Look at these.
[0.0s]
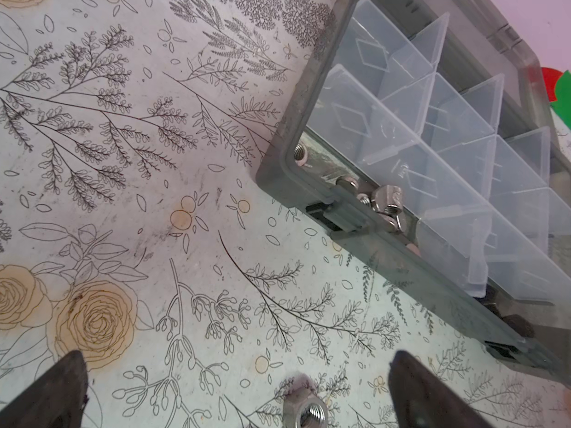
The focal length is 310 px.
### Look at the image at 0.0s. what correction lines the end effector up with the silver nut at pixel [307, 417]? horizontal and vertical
Right: 42 millimetres and down: 107 millimetres

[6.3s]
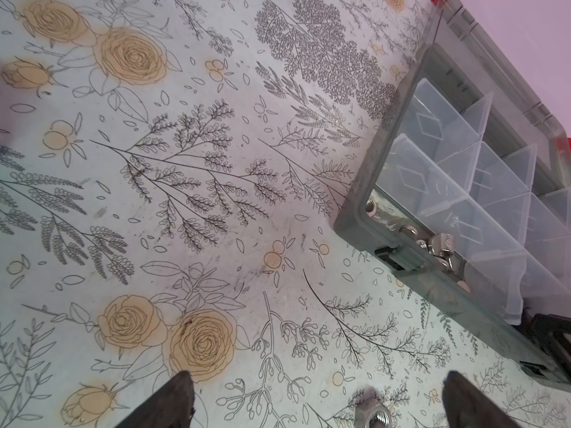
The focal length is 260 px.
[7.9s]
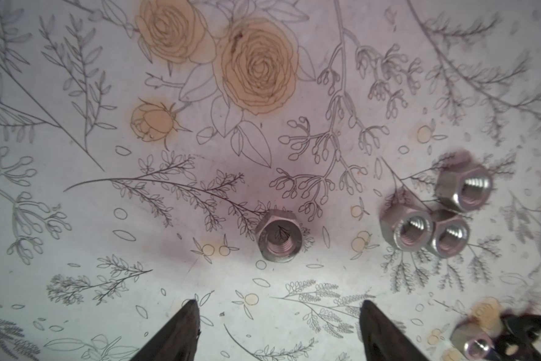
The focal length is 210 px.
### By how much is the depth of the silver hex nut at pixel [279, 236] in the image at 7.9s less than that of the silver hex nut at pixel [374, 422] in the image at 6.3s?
74 millimetres

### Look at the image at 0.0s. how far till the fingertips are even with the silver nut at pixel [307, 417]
46 millimetres

